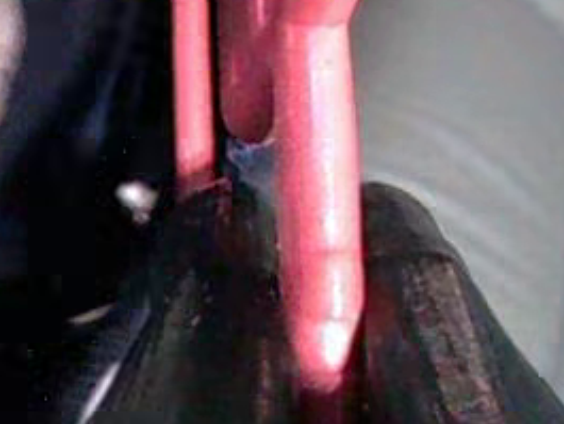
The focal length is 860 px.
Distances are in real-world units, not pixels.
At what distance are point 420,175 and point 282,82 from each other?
19.06 inches

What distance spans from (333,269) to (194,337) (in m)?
0.012

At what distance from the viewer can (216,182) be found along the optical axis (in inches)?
3.46

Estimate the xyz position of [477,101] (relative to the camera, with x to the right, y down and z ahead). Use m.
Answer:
(0.133, -0.076, 0.593)

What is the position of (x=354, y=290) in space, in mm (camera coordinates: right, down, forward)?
(6, 6, 70)

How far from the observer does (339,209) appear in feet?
0.226

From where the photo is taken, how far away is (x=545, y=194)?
1.982 ft

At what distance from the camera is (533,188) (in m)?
0.596

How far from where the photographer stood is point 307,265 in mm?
69

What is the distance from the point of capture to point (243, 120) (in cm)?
9.1

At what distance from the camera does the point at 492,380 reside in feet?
0.208

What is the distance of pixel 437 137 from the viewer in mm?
563

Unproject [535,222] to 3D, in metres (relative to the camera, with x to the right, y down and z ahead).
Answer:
(0.168, 0.006, 0.586)

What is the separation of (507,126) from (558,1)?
15.9 cm

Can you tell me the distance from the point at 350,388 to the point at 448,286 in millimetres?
11

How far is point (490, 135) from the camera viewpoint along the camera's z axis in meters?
0.587

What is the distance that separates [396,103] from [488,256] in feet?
0.374
